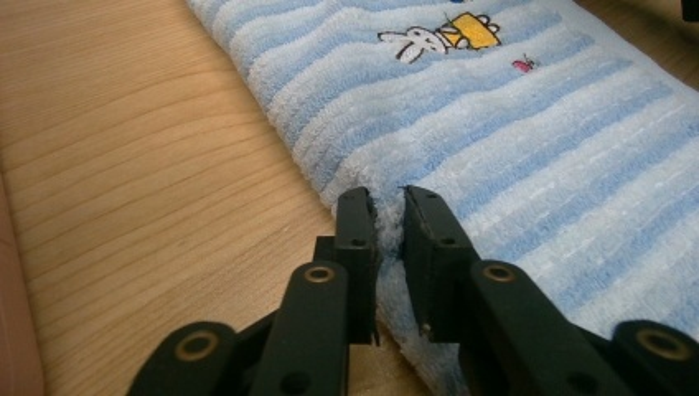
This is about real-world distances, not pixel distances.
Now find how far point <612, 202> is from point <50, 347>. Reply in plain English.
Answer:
About 16.3 cm, straight-line.
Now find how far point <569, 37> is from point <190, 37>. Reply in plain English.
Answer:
About 17.0 cm, straight-line.
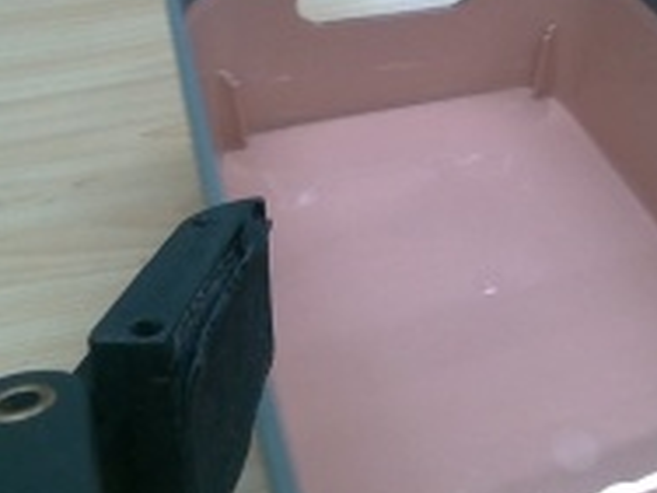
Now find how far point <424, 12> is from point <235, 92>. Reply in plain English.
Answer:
About 9.5 cm, straight-line.
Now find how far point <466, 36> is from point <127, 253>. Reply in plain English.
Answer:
About 18.5 cm, straight-line.
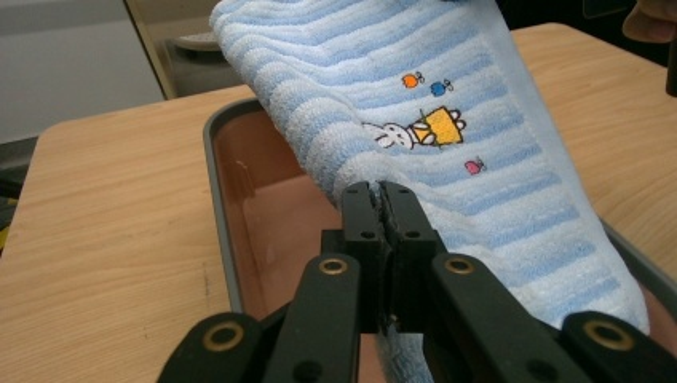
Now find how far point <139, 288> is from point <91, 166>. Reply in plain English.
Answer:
About 17.2 cm, straight-line.
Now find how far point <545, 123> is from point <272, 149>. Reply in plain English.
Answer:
About 20.9 cm, straight-line.
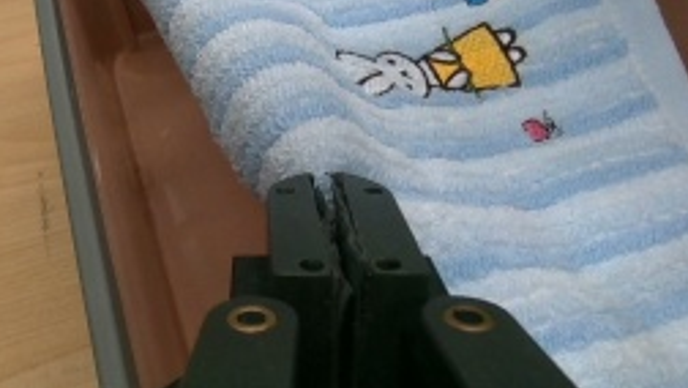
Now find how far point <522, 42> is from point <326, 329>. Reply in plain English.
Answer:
About 14.8 cm, straight-line.
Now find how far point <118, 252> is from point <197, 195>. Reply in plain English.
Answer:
About 9.8 cm, straight-line.
